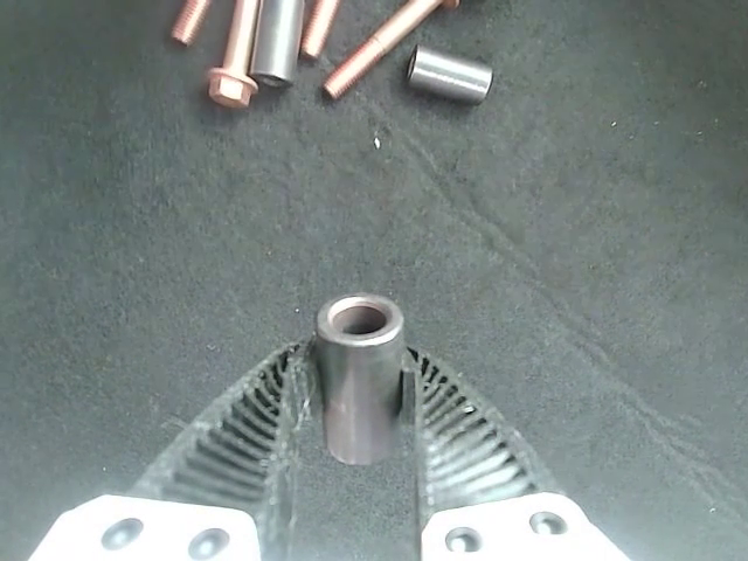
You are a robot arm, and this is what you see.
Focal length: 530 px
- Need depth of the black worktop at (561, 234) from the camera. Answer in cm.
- approx. 26.9 centimeters
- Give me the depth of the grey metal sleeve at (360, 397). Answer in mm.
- approx. 117 millimeters
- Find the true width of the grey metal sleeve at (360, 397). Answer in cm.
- approx. 1.9 centimeters
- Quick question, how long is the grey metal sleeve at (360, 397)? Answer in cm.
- approx. 4.1 centimeters
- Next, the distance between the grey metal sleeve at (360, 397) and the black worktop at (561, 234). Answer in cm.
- approx. 18.7 centimeters
